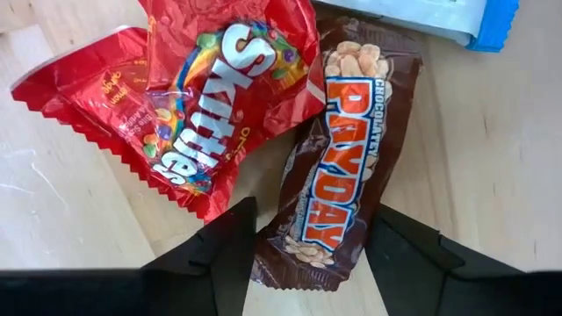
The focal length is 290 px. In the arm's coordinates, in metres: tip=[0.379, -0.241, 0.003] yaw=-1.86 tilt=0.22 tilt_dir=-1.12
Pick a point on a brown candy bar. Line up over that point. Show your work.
Brown candy bar: at (338, 167)
Where the gripper would land: (309, 210)
Error right in the image ≈ 0.002 m
Error up in the image ≈ 0.021 m
Image right, in the arm's axes = (cos(yaw), sin(yaw)) = (cos(-1.86), sin(-1.86)) = (-0.285, -0.958)
Image up, in the arm's axes = (-sin(yaw), cos(yaw)) = (0.958, -0.285)
Move = error right × image right + error up × image up = 0.002 × (-0.285, -0.958) + 0.021 × (0.958, -0.285) = (0.020, -0.008) m
Goal = tip + move = (0.379, -0.241) + (0.020, -0.008) = (0.399, -0.249) m
Distance to move = √(0.020² + (-0.008)²) = 0.022 m
Lined up before the move (within 0.02 m)? 0.022 ≥ 0.02, so no
